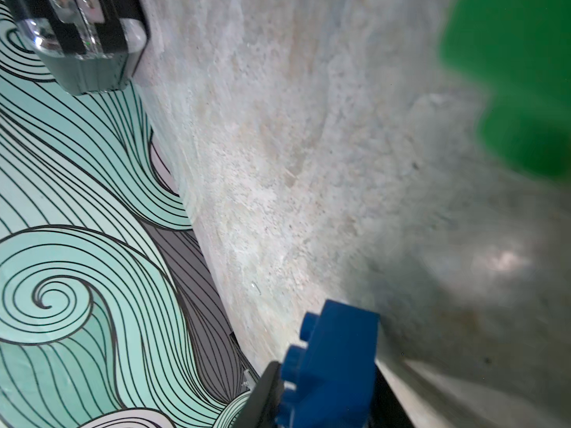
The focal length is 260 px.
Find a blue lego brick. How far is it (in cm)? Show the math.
Position in the image: (322, 411)
Endpoints: (281, 371), (374, 380)
Span in pixels = √((374 - 281)² + (380 - 371)²) = 93 px
Actual span ≈ 2.7 cm
Depth = focal length × actual span / span in pixels = 260 × 2.7 / 93 = 7.5 cm
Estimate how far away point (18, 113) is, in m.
0.310
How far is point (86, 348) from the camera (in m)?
0.360
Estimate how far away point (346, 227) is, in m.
0.088
